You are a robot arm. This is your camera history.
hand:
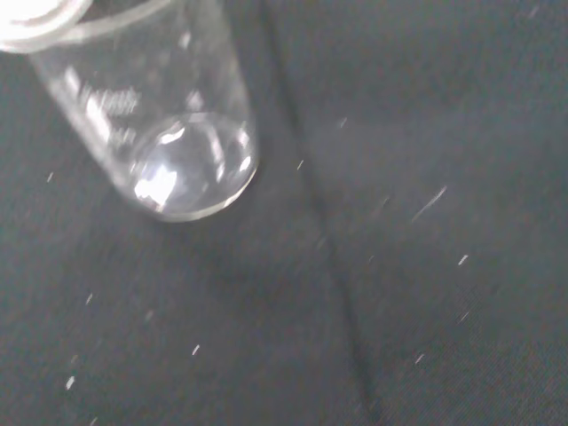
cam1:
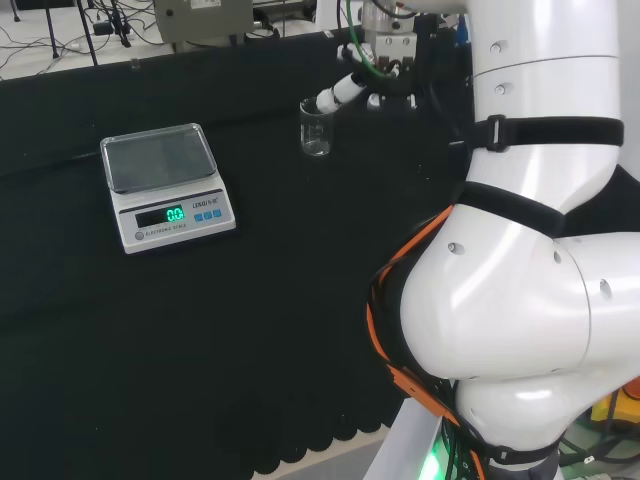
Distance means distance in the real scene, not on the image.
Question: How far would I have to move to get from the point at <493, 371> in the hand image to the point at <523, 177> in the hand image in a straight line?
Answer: 3.2 inches

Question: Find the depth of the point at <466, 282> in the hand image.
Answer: 7.7 inches

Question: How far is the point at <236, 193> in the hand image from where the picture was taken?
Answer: 8.8 inches

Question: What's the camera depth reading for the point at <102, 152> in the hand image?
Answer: 7.5 inches

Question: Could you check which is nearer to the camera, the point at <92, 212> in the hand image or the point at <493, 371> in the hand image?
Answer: The point at <493, 371> in the hand image

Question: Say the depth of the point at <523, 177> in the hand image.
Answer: 8.5 inches

